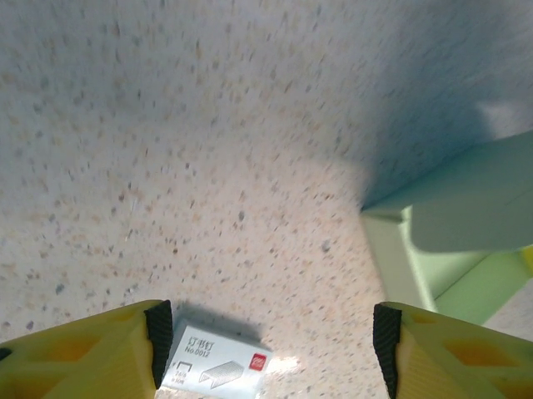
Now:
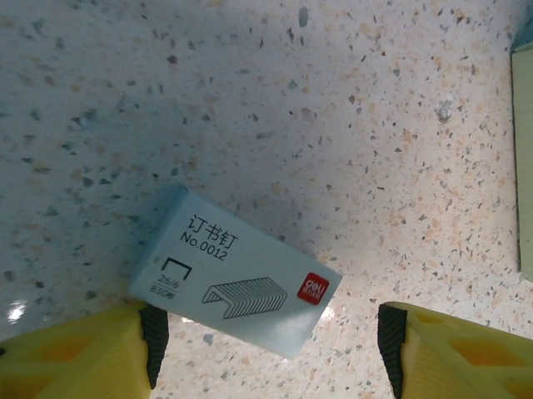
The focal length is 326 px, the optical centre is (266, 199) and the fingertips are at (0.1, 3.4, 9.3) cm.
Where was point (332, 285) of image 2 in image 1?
[268, 358]
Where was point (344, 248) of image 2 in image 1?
[276, 333]
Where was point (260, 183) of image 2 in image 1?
[224, 305]
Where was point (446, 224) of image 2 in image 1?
[337, 308]
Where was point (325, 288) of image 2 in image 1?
[264, 360]
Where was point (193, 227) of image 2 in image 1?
[191, 343]
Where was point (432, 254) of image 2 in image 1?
[331, 328]
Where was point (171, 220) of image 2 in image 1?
[179, 342]
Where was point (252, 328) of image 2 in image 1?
[227, 391]
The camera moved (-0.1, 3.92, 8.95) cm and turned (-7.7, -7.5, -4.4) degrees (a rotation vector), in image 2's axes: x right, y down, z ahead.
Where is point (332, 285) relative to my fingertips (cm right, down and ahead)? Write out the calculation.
In image 1: (268, 358)
Lens distortion: small
Without the rotation = (268, 358) rotated by (7.7, 7.5, 4.4) degrees = (300, 309)
Parallax in x = 300 - 332 = -32 px
Pixels from centre = 300 - 266 = 34 px
Depth = (focal length * move right - pixels from centre * move ahead) / parallax = (326 * (-0.1) - 34 * 8.95) / (-32) = (-32.6 - 304.3) / (-32) = -336.9 / (-32) = 10.5 cm
Right of the camera = (x - centre x) * depth / focal length = (332 - 266) * 10.5 / 326 = 2.1 cm
Down from the camera = (y - centre y) * depth / focal length = (285 - 199) * 10.5 / 326 = 2.8 cm
From the fingertips = (right, down, depth) - fingertips = (2.1, 2.8, 10.5) - (0.1, 3.4, 9.3) = (2.0, -0.6, 1.2) cm
Between the fingers? maybe
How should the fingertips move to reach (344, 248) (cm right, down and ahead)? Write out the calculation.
In image 1: (276, 333)
Lens distortion: small
Without the rotation = (276, 333) rotated by (7.7, 7.5, 4.4) degrees = (309, 287)
Parallax in y = 287 - 248 = 39 px
Pixels from centre = 287 - 199 = 88 px
Depth = (focal length * move down - pixels from centre * move ahead) / parallax = (326 * 3.92 - 88 * 8.95) / 39 = (1277.92 - 787.6) / 39 = 490.32 / 39 = 12.6 cm
Right of the camera = (x - centre x) * depth / focal length = (344 - 266) * 12.6 / 326 = 3.0 cm
Down from the camera = (y - centre y) * depth / focal length = (248 - 199) * 12.6 / 326 = 1.9 cm
From the fingertips = (right, down, depth) - fingertips = (3.0, 1.9, 12.6) - (0.1, 3.4, 9.3) = (2.9, -1.5, 3.3) cm
Between the fingers? no
